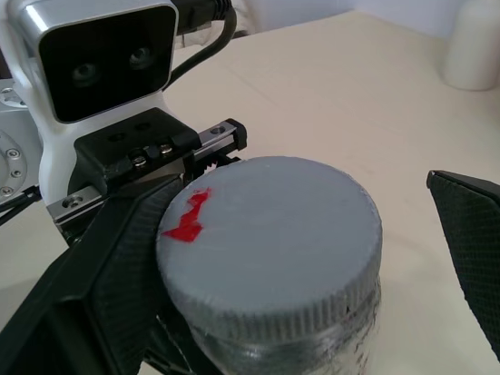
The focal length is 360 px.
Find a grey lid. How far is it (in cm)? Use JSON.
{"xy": [270, 261], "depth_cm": 6.9}
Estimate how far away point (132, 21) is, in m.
0.102
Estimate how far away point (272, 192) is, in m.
0.084
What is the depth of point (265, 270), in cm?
6.8
